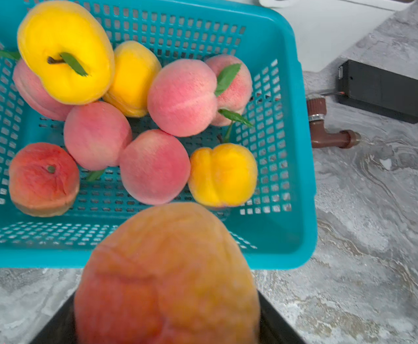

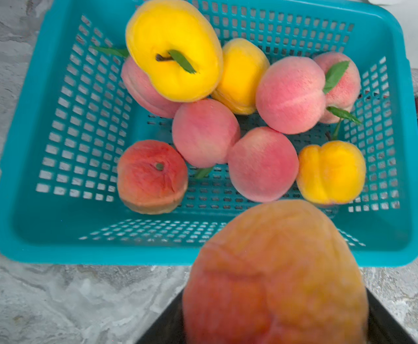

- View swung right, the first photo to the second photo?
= no
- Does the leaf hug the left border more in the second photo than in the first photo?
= no
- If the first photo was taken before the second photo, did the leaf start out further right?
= no
